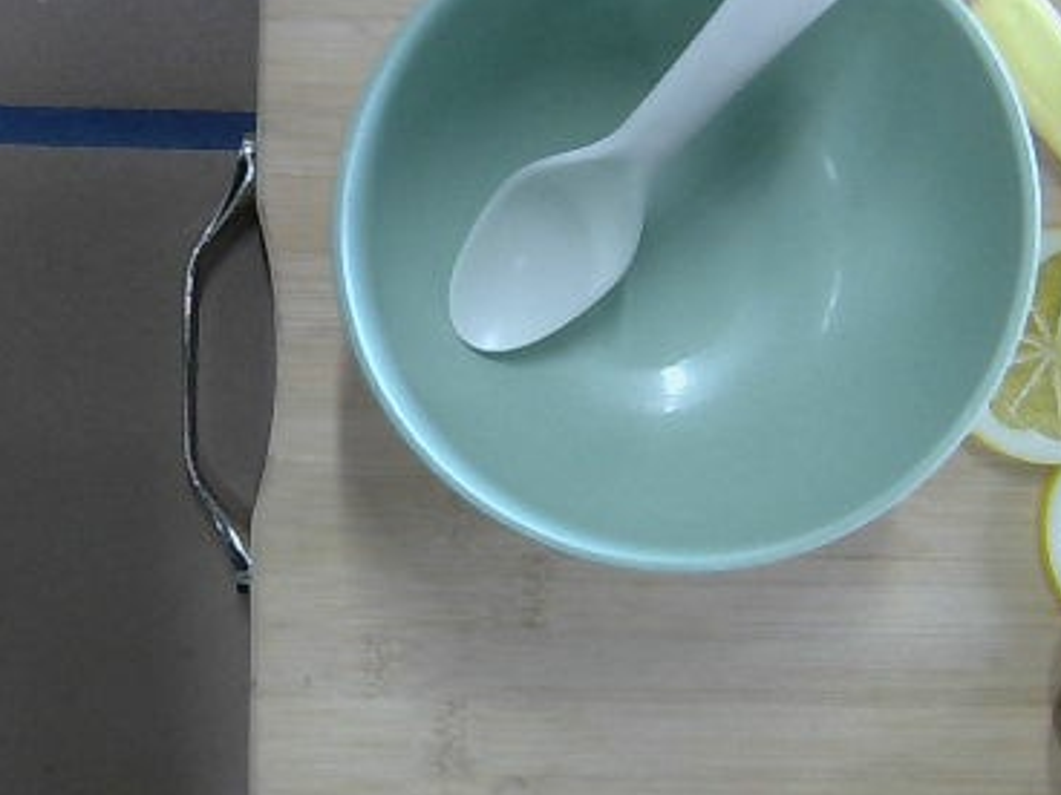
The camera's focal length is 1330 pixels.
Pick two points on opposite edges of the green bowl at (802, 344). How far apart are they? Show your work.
Real span ≈ 13.6 cm
Edge pixels: (380, 72), (993, 385)
Apparent span = √((993 - 380)² + (385 - 72)²) = 688 px
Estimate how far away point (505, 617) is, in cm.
34.1
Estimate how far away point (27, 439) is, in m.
0.353
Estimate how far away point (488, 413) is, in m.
0.302
